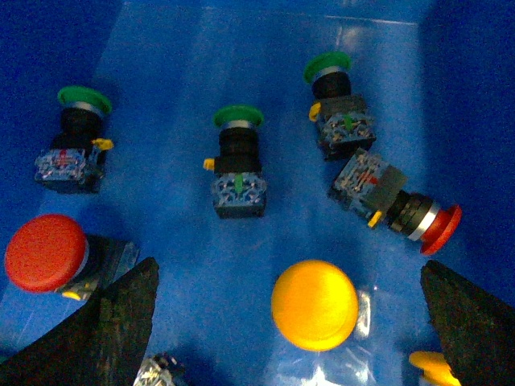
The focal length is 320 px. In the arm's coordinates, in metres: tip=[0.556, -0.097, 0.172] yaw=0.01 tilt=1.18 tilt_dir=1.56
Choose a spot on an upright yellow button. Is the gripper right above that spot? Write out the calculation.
Upright yellow button: at (314, 304)
Where the gripper would land: (257, 350)
Offset right in the picture: about 0.019 m
Offset up in the picture: about 0.005 m
Picture right, in the arm's axes = (cos(yaw), sin(yaw)) = (cos(0.01), sin(0.01)) = (1.000, 0.010)
Picture up, in the arm's axes = (-sin(yaw), cos(yaw)) = (-0.010, 1.000)
Move = offset right * picture right + offset up * picture up = 0.019 * (1.000, 0.010) + 0.005 * (-0.010, 1.000) = (0.019, 0.005) m
Goal = tip + move = (0.556, -0.097) + (0.019, 0.005) = (0.575, -0.092) m
Distance to move = sqrt(0.019^2 + 0.005^2) = 0.01965 m
Lined up (within 0.02 m)? 0.01965 < 0.02, so yes
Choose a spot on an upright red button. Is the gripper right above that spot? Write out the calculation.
Upright red button: at (44, 252)
Where the gripper would land: (257, 350)
Offset right in the picture: about -0.111 m
Offset up in the picture: about 0.027 m
Picture right, in the arm's axes = (cos(yaw), sin(yaw)) = (cos(0.01), sin(0.01)) = (1.000, 0.010)
Picture up, in the arm's axes = (-sin(yaw), cos(yaw)) = (-0.010, 1.000)
Move = offset right * picture right + offset up * picture up = -0.111 * (1.000, 0.010) + 0.027 * (-0.010, 1.000) = (-0.111, 0.026) m
Goal = tip + move = (0.556, -0.097) + (-0.111, 0.026) = (0.445, -0.071) m
Distance to move = sqrt((-0.111)^2 + 0.026^2) = 0.114 m
Lined up (within 0.02 m)? 0.114 >= 0.02, so no
